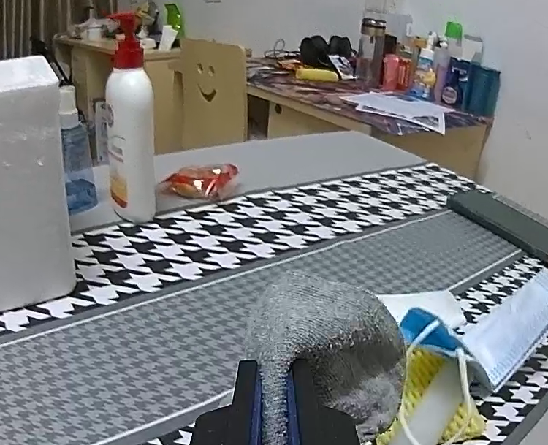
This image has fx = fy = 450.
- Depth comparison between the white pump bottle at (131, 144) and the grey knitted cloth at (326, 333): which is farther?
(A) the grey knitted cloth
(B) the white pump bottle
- (B)
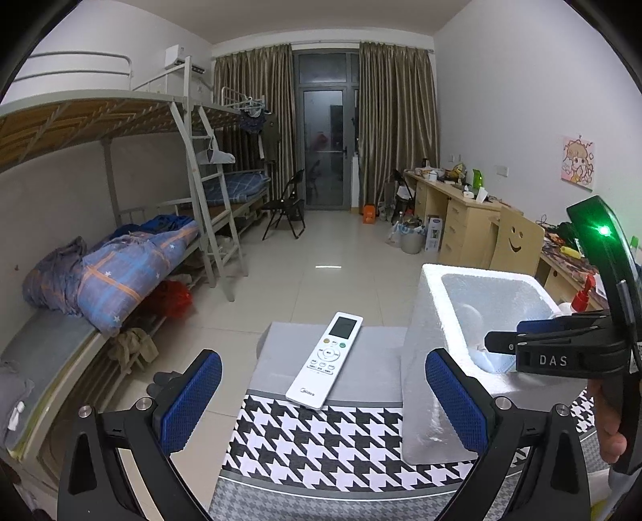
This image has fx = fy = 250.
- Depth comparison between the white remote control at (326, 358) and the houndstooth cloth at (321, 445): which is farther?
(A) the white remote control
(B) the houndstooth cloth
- (A)
